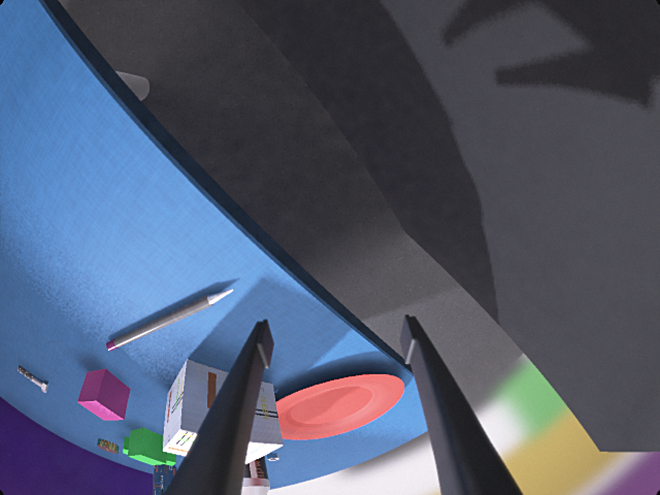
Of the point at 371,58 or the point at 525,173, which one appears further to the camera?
the point at 371,58

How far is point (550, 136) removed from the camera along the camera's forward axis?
0.147 m

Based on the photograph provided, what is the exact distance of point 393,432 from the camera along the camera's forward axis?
44.2cm

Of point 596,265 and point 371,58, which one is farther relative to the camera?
point 371,58

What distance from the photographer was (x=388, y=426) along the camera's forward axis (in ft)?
1.313

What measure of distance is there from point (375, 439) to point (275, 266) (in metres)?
0.514

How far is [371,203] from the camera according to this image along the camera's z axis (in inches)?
40.98

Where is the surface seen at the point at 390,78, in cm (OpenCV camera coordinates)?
(9.2, -25.7, 32.1)

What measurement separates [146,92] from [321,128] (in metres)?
0.639

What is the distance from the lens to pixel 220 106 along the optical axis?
70.3 centimetres

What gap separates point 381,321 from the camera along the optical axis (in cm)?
144.7

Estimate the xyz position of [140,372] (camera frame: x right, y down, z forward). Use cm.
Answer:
(-18.0, 11.9, 17.4)

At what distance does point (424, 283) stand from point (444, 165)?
111.5cm

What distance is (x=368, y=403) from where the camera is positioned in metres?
0.294

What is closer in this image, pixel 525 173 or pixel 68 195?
pixel 68 195

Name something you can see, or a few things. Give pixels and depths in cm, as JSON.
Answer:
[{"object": "plate", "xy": [337, 405], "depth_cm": 27.4}, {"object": "block", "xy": [104, 395], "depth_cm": 14.3}, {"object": "can", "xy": [162, 476], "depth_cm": 28.3}, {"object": "box", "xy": [198, 403], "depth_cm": 15.1}, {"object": "pen", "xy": [167, 320], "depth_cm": 14.6}]

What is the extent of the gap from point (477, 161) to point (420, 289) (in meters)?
1.216

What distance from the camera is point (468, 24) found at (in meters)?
0.133
